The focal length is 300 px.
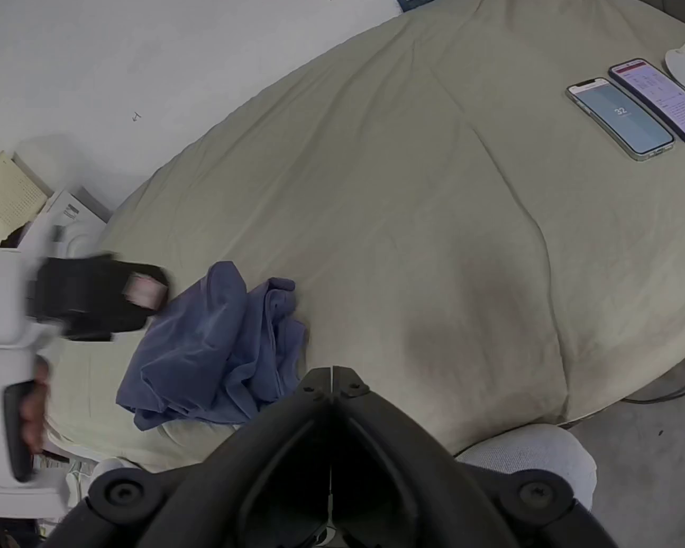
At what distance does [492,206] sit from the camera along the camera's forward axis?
9.96 inches

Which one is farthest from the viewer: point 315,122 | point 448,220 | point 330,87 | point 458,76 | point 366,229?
point 330,87

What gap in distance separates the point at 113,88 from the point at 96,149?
1.238ft

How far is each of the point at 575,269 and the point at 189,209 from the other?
2.272 feet

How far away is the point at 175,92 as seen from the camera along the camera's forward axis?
3.238ft

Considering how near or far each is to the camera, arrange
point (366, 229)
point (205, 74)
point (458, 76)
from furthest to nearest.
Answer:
point (205, 74) > point (458, 76) > point (366, 229)

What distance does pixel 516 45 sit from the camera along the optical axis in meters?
0.34

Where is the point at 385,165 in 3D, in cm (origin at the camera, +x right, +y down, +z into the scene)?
(5.5, -13.4, 35.4)

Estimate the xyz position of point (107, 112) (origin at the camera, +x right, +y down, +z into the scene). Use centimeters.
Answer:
(-110.4, -72.8, 97.4)

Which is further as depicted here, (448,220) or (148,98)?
(148,98)

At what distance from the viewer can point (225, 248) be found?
1.437 feet

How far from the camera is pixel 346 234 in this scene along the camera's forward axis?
0.33m

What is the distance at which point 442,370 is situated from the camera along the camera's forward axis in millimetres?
209

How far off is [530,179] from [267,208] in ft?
1.16

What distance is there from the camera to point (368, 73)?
526 mm

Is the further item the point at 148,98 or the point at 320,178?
the point at 148,98

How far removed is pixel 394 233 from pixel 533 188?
145 mm

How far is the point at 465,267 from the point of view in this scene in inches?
9.42

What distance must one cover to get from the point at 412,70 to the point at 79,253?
163.4 cm

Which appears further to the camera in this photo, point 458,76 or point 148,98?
point 148,98

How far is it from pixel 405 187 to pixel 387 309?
0.470 feet

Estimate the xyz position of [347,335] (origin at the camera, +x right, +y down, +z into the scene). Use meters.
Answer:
(0.004, 0.054, 0.264)

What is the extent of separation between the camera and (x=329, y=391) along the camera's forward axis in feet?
0.30
